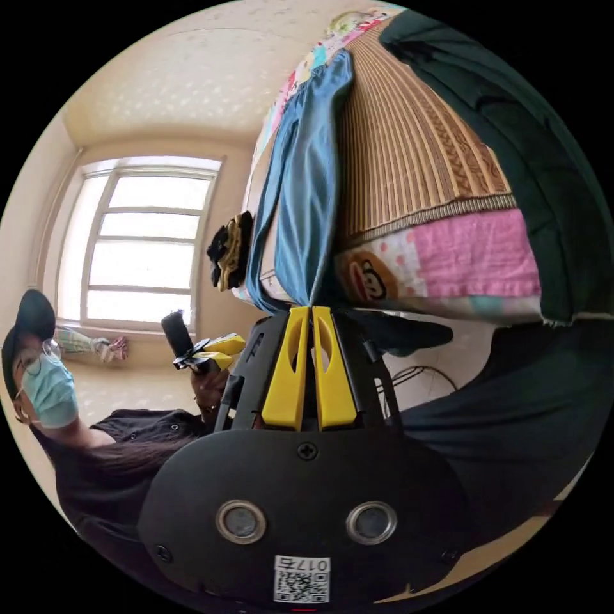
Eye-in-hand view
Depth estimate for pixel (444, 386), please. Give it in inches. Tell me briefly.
Around 19.0 inches.
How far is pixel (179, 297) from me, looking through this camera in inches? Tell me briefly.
55.3 inches or so.
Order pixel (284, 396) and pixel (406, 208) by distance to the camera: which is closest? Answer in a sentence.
I'd say pixel (284, 396).
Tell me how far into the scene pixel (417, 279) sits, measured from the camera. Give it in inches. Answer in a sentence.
The depth is 4.7 inches.
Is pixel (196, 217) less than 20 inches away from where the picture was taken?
nope
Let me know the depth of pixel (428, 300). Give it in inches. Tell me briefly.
Estimated at 4.8 inches.
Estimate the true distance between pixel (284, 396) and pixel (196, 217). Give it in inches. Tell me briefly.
Close to 76.9 inches.
